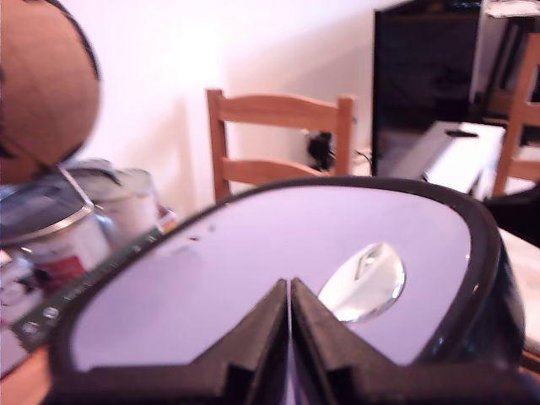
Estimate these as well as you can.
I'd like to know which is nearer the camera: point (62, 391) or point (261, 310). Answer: Point (62, 391).
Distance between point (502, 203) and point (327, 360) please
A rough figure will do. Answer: 37 centimetres.
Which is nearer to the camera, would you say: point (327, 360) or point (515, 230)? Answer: Point (327, 360).
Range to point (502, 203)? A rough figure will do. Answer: 38 centimetres.
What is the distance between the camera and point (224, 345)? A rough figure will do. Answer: 9 centimetres.
